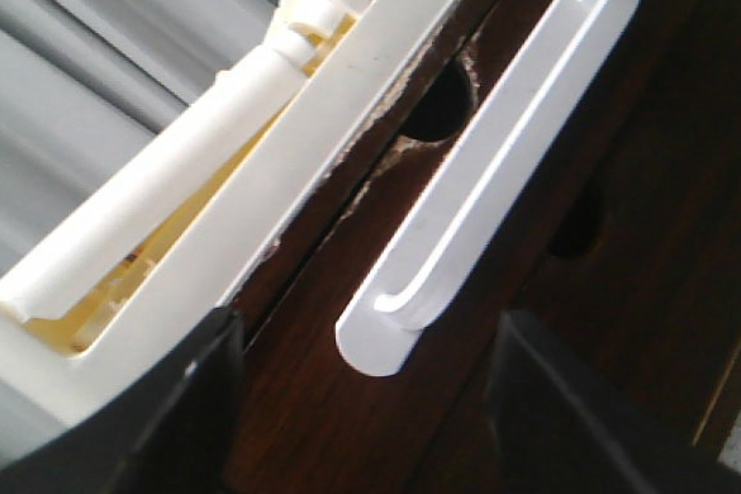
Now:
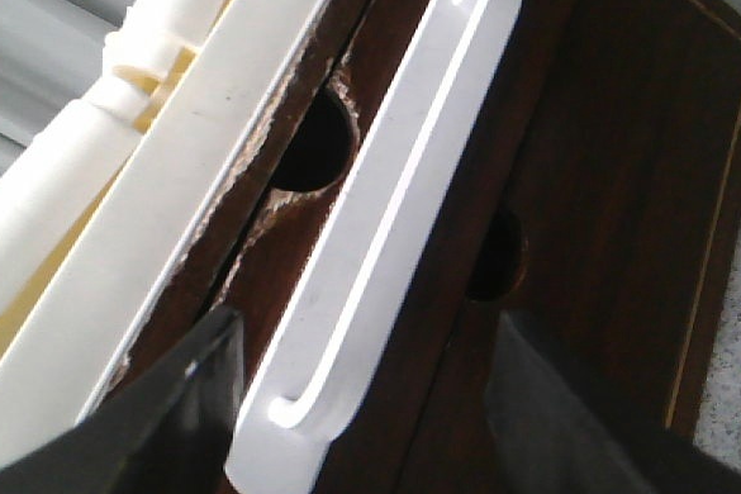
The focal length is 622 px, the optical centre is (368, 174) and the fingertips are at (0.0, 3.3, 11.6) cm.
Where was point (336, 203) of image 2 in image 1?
[449, 154]
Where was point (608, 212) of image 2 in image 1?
[690, 203]
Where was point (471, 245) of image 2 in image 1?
[559, 208]
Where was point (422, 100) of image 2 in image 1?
[535, 80]
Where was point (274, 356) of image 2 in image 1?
[384, 262]
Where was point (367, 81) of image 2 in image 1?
[491, 58]
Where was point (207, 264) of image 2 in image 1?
[343, 183]
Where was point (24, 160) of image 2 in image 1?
[219, 85]
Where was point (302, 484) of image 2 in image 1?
[393, 362]
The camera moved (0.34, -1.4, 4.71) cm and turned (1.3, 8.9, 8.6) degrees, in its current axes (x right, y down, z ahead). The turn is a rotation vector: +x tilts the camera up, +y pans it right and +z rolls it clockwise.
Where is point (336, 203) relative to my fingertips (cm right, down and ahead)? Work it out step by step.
Same point in image 1: (449, 154)
Lens distortion: small
With the camera's turn undone = (449, 154) rotated by (-1.3, -8.9, -8.6) degrees = (349, 164)
Disparity in y = 164 - 203 = -39 px
Pixels from centre = 164 - 174 = -10 px
Depth = (focal length × move down - pixels from centre × move ahead) / disparity = (622 × (-1.4) - (-10) × 4.71) / (-39) = (-870.8 - (-47.1)) / (-39) = -823.7 / (-39) = 21.1 cm
Right of the camera = (x - centre x) × depth / focal length = (336 - 368) × 21.1 / 622 = -1.1 cm
Down from the camera = (y - centre y) × depth / focal length = (203 - 174) × 21.1 / 622 = 1.0 cm
Offset = (right, down, depth) - fingertips = (-1.1, 1.0, 21.1) - (0.0, 3.3, 11.6) = (-1.1, -2.3, 9.5) cm
Between the fingers? no
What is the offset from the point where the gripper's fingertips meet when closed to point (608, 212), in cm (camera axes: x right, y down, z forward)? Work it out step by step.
Same point in image 1: (690, 203)
Lens distortion: small
With the camera's turn undone = (690, 203) rotated by (-1.3, -8.9, -8.6) degrees = (578, 176)
Disparity in y = 176 - 212 = -36 px
Pixels from centre = 176 - 174 = 2 px
Depth = (focal length × move down - pixels from centre × move ahead) / disparity = (622 × (-1.4) - 2 × 4.71) / (-36) = (-870.8 - 9.42) / (-36) = -880.22 / (-36) = 24.5 cm
Right of the camera = (x - centre x) × depth / focal length = (608 - 368) × 24.5 / 622 = 9.5 cm
Down from the camera = (y - centre y) × depth / focal length = (212 - 174) × 24.5 / 622 = 1.5 cm
Offset = (right, down, depth) - fingertips = (9.5, 1.5, 24.5) - (0.0, 3.3, 11.6) = (9.5, -1.8, 12.9) cm
Between the fingers? no
